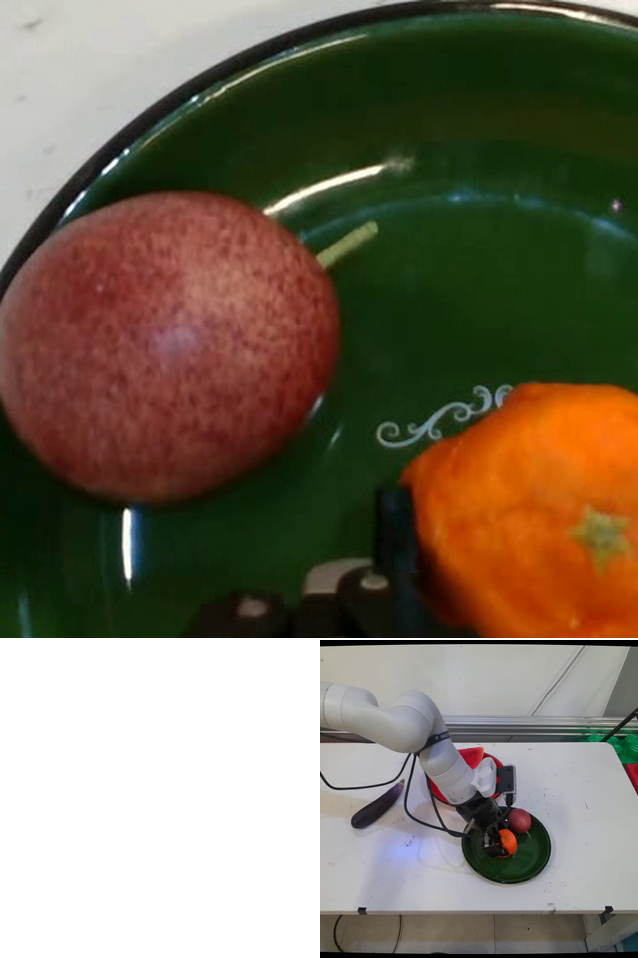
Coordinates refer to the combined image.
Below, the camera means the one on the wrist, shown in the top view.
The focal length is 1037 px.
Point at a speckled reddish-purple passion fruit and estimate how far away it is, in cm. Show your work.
Pixel: (166, 344)
Endpoints: (42, 464), (281, 225)
Apparent size = √((281 - 42)² + (464 - 225)²) = 338 px
True size ≈ 6.5 cm
Depth = focal length · true size / apparent size = 1037 · 6.5 / 338 = 19.9 cm
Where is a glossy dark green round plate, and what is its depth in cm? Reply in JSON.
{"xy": [625, 167], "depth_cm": 25.0}
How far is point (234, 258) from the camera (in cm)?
19.4
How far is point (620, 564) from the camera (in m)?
0.15
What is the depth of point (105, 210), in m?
0.20
